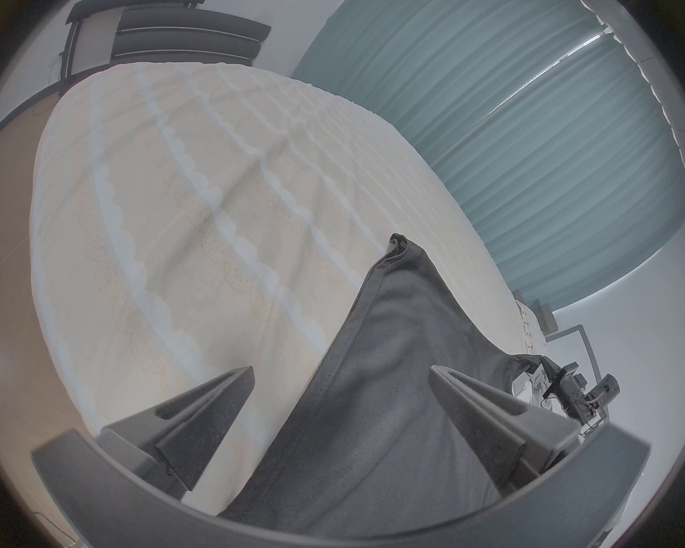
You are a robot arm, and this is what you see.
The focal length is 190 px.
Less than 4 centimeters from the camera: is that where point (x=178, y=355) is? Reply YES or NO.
NO.

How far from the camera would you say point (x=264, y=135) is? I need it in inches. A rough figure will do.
Roughly 8 inches.

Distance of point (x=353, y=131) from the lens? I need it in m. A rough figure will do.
Roughly 0.43 meters.

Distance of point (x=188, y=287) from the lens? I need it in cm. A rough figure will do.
Roughly 10 centimeters.

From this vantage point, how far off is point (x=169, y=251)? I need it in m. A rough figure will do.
Roughly 0.10 meters.

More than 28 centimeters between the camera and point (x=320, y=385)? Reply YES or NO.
NO.

